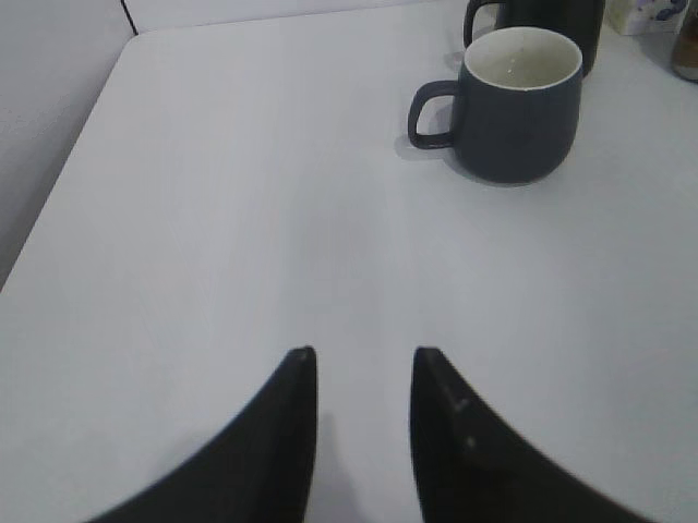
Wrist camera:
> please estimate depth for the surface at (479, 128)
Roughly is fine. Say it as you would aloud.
Thirty-eight centimetres.
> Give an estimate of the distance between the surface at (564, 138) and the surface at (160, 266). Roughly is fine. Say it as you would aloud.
Twenty-nine centimetres.
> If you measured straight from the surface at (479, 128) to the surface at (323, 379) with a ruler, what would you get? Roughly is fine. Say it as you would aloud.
Twenty centimetres.
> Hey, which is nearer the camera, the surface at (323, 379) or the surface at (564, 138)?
The surface at (323, 379).
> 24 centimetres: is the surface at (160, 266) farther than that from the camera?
Yes.
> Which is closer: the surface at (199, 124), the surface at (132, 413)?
The surface at (132, 413).
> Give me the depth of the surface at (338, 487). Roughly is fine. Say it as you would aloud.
Twenty-seven centimetres.
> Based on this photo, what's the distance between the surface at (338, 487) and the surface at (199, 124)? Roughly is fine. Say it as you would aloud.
Thirty-four centimetres.
